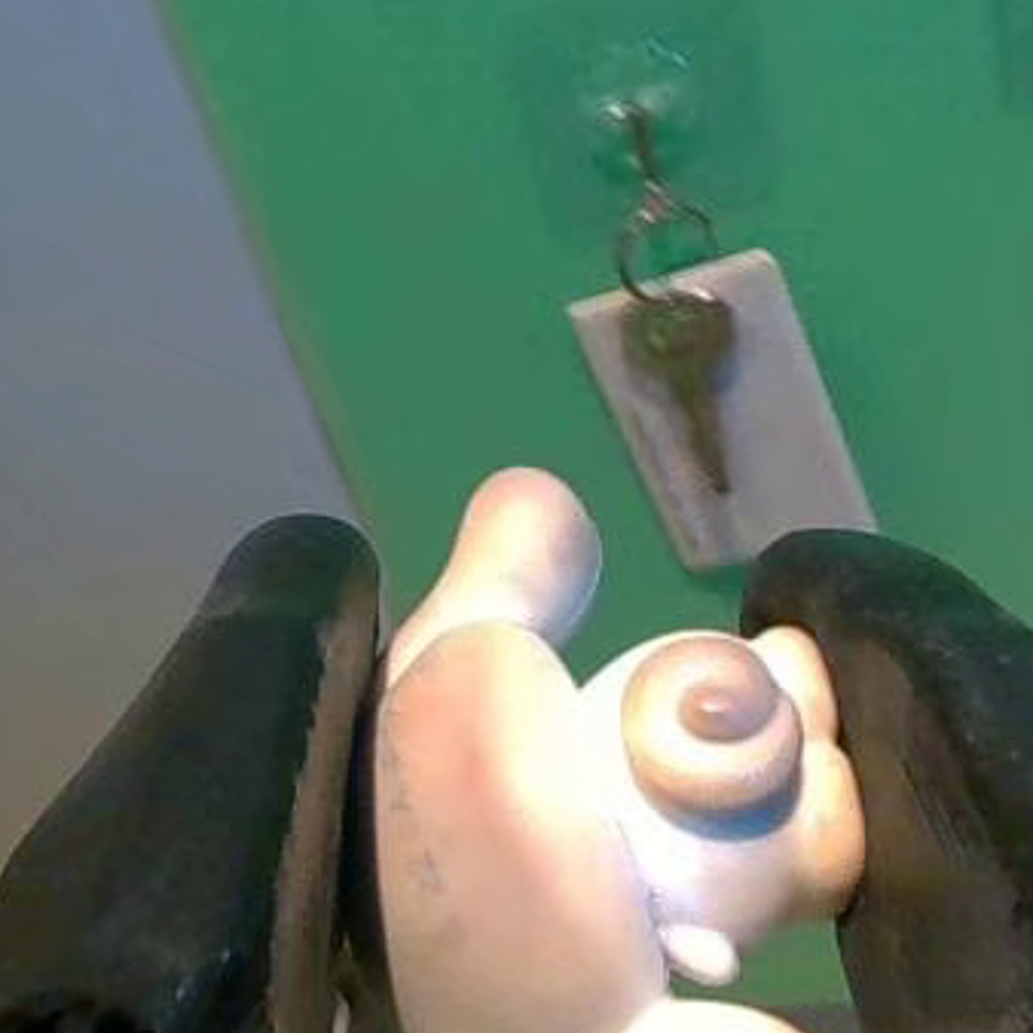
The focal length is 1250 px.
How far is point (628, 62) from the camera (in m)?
0.258
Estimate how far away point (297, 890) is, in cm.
6.6
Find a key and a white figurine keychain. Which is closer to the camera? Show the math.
Key: at (680, 331), depth ≈ 27.5 cm
White figurine keychain: at (612, 832), depth ≈ 7.6 cm
Depths: 7.6 < 27.5
Closer to the camera: white figurine keychain
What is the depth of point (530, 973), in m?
0.073
